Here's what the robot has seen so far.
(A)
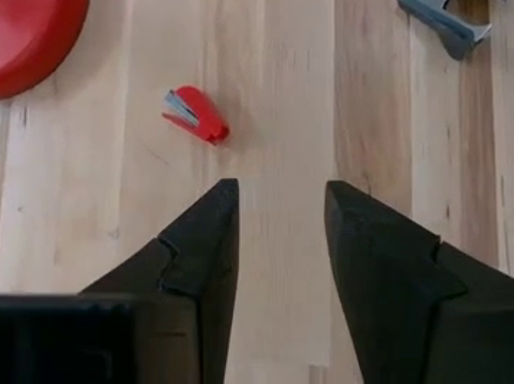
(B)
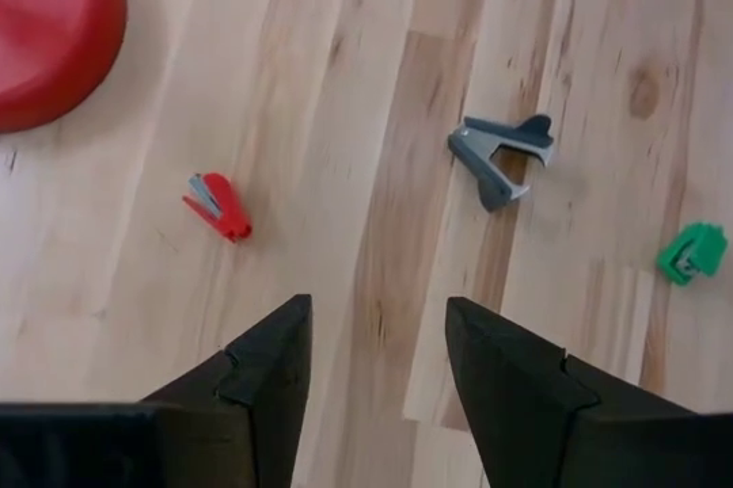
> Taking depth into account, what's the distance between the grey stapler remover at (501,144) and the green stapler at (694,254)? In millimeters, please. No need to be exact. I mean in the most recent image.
They're about 122 millimetres apart.
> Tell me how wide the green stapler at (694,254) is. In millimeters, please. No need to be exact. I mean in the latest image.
The green stapler at (694,254): about 29 millimetres.
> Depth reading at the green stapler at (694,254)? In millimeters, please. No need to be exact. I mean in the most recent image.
It's about 241 millimetres away.
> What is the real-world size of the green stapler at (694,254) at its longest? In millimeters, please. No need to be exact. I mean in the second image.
About 42 millimetres, I think.
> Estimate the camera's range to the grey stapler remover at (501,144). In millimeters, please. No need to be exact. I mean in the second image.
249 millimetres.
